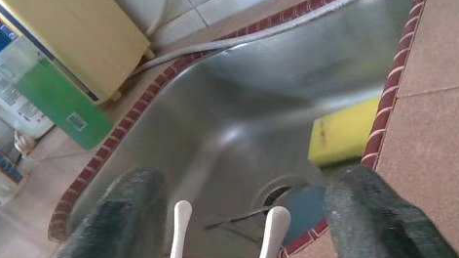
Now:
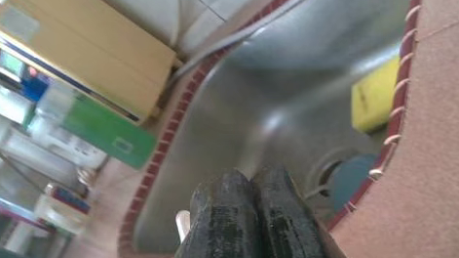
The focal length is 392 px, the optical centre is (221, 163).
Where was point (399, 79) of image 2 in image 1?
[375, 128]
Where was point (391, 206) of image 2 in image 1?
hidden
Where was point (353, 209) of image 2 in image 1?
[316, 237]
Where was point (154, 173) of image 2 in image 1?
[104, 157]
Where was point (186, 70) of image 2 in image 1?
[157, 63]
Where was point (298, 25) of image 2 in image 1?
[279, 51]
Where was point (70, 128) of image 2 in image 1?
[23, 90]
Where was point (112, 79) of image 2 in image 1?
[80, 52]
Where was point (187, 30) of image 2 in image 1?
[167, 24]
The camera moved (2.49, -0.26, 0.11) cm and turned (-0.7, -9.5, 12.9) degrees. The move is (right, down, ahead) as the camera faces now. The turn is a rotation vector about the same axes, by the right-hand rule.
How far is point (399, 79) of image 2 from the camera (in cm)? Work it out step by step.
In image 1: (375, 128)
Lens distortion: small
Without the rotation = (375, 128) rotated by (0.7, 9.5, -12.9) degrees = (442, 76)
Shift in x = 442 - 399 = 43 px
Pixels from centre = 442 - 221 = 221 px
Depth = (focal length * move right - pixels from centre * move ahead) / shift = (392 * 2.49 - 221 * 0.11) / 43 = (976.08 - 24.31) / 43 = 951.77 / 43 = 22.1 cm
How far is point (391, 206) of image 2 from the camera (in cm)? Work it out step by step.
In image 1: hidden, so can't triangulate
Estimated depth: about 18.1 cm
